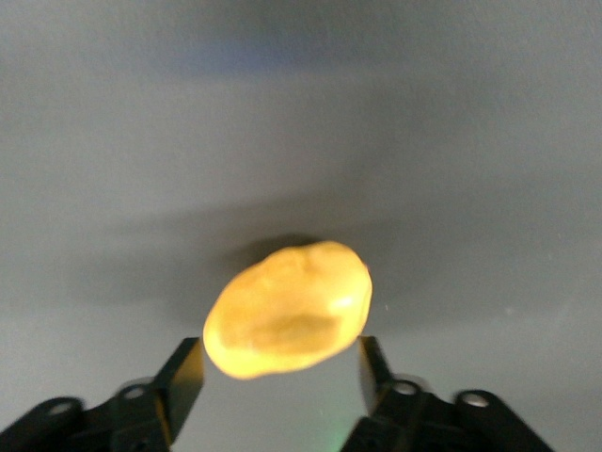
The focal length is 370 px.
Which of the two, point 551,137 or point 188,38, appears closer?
point 188,38

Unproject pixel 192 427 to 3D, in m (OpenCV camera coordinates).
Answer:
(-0.095, 0.167, 0.307)

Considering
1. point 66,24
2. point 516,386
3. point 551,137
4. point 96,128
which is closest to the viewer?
point 66,24

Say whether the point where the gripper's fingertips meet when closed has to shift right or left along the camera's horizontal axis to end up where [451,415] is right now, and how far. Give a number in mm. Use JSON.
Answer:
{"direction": "right", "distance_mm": 53}

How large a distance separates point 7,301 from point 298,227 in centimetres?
16.9

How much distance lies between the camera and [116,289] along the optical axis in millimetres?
203

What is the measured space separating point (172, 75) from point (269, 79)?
0.121 feet

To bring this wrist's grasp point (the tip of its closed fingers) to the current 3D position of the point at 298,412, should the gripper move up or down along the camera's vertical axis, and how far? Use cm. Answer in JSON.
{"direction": "down", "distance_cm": 9.3}

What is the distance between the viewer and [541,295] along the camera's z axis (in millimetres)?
241

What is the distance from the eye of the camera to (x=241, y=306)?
0.162 meters

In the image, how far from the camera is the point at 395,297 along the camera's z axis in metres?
0.229

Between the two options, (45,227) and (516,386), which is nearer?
(45,227)

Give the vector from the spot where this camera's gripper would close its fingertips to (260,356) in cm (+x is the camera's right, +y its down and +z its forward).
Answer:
(-0.9, -0.7, -0.5)

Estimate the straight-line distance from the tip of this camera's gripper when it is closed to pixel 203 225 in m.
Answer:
0.078

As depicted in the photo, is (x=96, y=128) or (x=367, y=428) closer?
(x=367, y=428)

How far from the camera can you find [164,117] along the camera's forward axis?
0.485ft

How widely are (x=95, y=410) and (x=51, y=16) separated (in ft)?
0.431

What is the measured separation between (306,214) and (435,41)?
0.093 m

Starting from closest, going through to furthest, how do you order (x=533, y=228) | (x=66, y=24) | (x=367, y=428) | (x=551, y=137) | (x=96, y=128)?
1. (x=367, y=428)
2. (x=66, y=24)
3. (x=96, y=128)
4. (x=551, y=137)
5. (x=533, y=228)

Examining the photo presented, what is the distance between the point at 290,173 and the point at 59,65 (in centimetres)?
9.7

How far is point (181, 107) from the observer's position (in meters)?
0.146

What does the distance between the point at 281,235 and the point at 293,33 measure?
95 mm

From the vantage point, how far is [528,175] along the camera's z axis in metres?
0.181

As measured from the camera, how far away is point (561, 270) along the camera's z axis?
228 millimetres

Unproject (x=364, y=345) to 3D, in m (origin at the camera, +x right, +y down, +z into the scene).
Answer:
(0.024, 0.046, 0.144)

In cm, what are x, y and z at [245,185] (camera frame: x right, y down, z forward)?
(-2.8, -2.1, 17.1)

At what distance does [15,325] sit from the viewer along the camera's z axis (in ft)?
0.699
